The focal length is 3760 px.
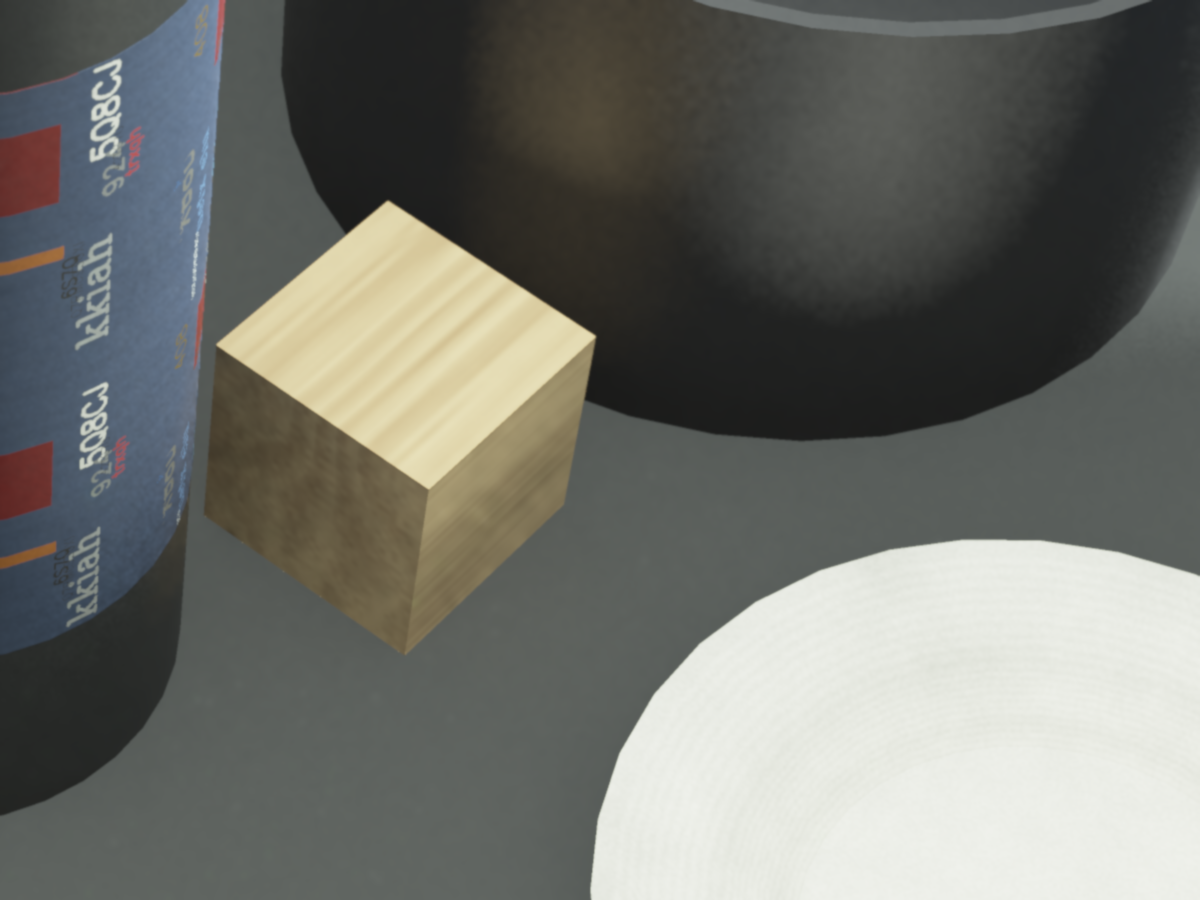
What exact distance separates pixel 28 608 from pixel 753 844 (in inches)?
4.51

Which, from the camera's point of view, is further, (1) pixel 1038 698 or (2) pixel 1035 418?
(2) pixel 1035 418

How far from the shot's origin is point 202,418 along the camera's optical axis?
607 millimetres

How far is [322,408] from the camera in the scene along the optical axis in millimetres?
558

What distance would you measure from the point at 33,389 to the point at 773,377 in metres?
0.160

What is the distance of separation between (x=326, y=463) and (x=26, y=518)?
7.1cm

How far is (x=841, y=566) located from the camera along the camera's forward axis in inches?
23.00

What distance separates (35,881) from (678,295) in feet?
0.449

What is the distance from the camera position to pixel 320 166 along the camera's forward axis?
63.7cm

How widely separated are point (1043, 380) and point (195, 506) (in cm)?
14.5

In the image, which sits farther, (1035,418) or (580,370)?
(1035,418)

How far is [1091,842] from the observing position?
1.873 ft

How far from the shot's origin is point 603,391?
0.617 m

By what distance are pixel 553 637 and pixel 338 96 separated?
0.325ft

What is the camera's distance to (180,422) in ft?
1.711

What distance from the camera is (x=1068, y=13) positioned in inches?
21.81

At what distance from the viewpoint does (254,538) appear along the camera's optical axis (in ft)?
1.933

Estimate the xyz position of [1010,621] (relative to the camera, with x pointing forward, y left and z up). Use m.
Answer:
(0.586, -0.064, -0.027)

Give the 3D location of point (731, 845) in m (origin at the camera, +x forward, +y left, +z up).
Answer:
(0.554, -0.019, -0.058)

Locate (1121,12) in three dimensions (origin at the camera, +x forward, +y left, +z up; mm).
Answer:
(556, -77, 65)
